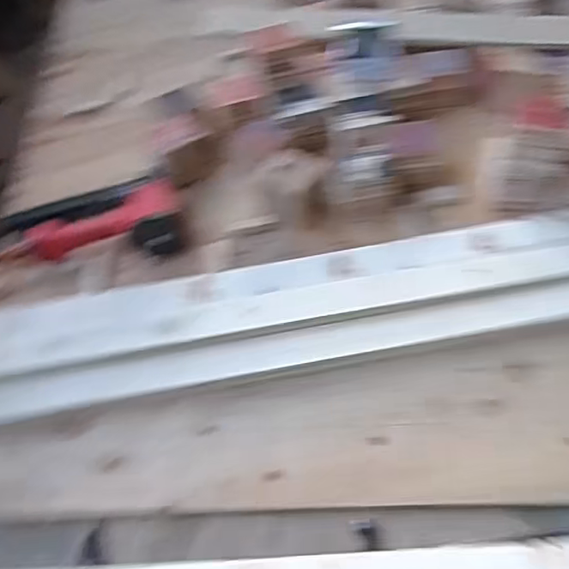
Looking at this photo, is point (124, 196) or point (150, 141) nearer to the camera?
point (124, 196)

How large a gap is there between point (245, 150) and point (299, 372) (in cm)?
38.6

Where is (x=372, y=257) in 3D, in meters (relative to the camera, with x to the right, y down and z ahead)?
(0.132, -0.040, 0.857)

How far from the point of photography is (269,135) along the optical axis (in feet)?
3.259

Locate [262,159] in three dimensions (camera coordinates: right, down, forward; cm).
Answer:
(-3.7, -21.2, 97.8)

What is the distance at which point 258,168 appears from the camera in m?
0.954

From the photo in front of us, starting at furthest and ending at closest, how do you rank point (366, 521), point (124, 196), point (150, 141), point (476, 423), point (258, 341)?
point (150, 141) > point (124, 196) > point (258, 341) > point (476, 423) > point (366, 521)

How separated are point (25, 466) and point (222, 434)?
0.248 meters

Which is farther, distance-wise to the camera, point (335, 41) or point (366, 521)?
point (335, 41)

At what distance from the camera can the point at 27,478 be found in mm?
758

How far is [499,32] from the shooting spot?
1.150m

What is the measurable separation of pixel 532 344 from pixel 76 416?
62.9 centimetres

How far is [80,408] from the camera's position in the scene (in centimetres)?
81.3

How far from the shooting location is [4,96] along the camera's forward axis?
1.920 metres

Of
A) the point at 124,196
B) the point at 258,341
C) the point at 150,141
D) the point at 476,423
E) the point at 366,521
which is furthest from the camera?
the point at 150,141

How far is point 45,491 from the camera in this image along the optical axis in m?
0.754

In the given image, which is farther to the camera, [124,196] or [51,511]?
[124,196]

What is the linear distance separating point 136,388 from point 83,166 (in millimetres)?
467

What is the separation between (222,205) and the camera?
94.8 centimetres

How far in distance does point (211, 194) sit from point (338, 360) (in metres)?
0.340

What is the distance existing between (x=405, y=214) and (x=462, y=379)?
0.277 metres

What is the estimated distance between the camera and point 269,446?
76.4 centimetres

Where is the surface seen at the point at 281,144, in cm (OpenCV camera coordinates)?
(-0.5, -24.2, 99.5)
